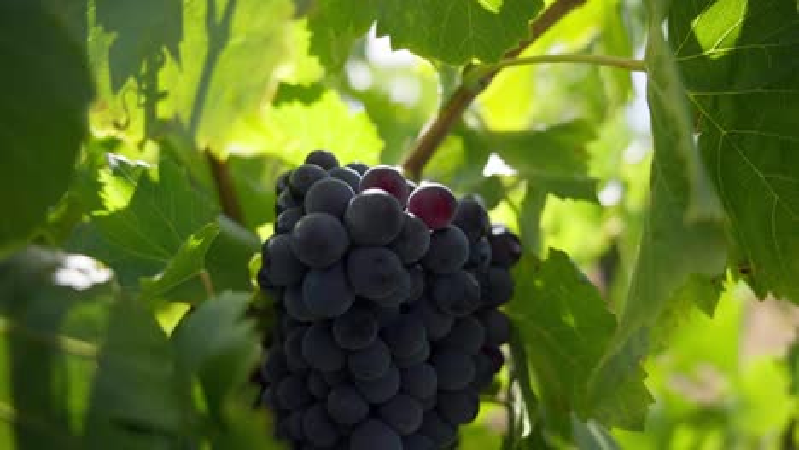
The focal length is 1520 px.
1. Can you tell how far the thin brown twig @ (224, 188) is from the camera, in millimetres? A rough figure will do.
546 mm.
2. Quick one: depth of the purple grape @ (386, 183), in millimetres? A rough figure will do.
444 mm.
3. The point at (77, 341) is it farther from camera than the grape stem @ (557, 58)? Reply YES or NO.
NO.
4. Give me the range from the camera to the green grape leaf @ (569, 343). Measure in millimetres. A rough figure will do.
497 mm.
5. Is the point at (285, 89) or is the large lobed leaf @ (164, 234) the farther one from the camera?
The point at (285, 89).
6. Estimate the distance from the camera to the single round grape @ (373, 219). Measure in millimetres. A rough figure will do.
431 mm.
7. Which is nearer to the camera, would you say: the point at (318, 273) or the point at (11, 319)?
The point at (11, 319).
8. Distance, the thin brown twig @ (224, 188) to the single round grape @ (373, 219), in millimetres? A rough figure will do.
128 mm.
